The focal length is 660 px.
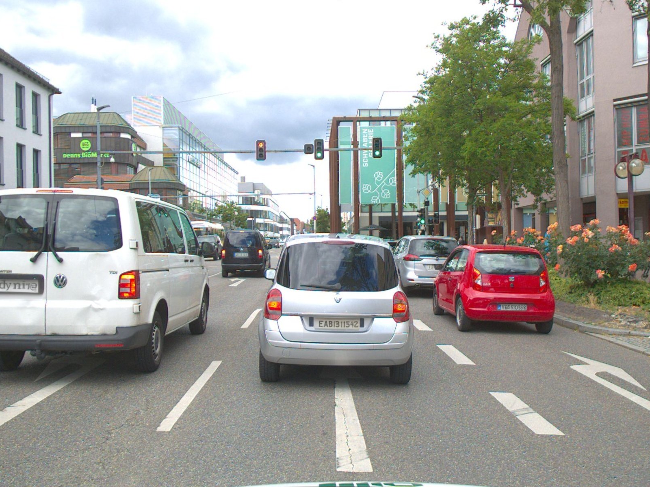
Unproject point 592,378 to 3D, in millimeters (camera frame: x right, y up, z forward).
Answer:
(3044, -1463, 7410)

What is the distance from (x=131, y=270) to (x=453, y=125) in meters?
18.3

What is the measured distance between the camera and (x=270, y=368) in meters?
6.87

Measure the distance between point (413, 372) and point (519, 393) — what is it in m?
1.09

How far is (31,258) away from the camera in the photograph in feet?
21.1

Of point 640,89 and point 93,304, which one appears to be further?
point 640,89

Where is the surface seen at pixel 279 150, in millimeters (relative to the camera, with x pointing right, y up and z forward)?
(-2421, 4700, 34729)

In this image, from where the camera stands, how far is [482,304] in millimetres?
10956

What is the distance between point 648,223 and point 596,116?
5.80 m

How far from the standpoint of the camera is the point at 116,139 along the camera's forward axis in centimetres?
7800

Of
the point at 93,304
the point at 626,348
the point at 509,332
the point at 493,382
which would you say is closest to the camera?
the point at 93,304

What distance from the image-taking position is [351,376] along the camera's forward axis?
23.1 ft

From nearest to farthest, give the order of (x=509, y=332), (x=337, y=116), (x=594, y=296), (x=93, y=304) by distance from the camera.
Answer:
(x=93, y=304) → (x=509, y=332) → (x=594, y=296) → (x=337, y=116)

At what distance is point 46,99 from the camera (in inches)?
1565

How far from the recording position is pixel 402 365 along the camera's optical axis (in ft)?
22.7

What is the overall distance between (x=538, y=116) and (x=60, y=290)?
65.6 ft

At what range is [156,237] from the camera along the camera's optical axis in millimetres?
7825

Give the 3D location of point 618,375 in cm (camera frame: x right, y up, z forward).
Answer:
(347, -149, 769)

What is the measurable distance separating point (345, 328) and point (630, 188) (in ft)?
54.6

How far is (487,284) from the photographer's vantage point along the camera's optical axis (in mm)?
11046

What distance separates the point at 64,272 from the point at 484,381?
451 cm

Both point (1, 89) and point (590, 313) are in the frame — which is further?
point (1, 89)

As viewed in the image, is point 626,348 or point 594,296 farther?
point 594,296
